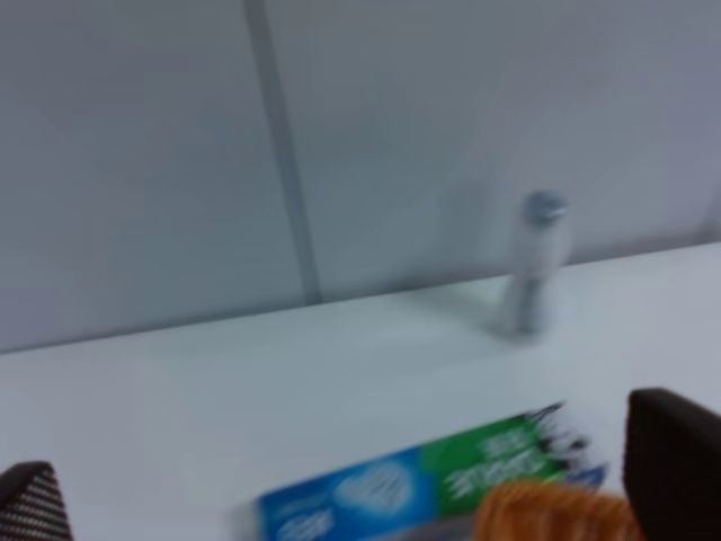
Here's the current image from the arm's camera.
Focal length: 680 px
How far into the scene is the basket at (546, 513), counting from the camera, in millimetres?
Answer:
Estimated at 372 mm.
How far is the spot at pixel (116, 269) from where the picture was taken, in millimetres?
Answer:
599 mm or so.
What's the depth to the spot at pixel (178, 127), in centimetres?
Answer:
Roughly 53 cm from the viewpoint.
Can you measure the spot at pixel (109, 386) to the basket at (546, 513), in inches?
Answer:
Best guess: 14 in.
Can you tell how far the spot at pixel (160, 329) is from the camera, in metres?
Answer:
Close to 0.61 m.
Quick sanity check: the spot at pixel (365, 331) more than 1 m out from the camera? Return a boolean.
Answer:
false
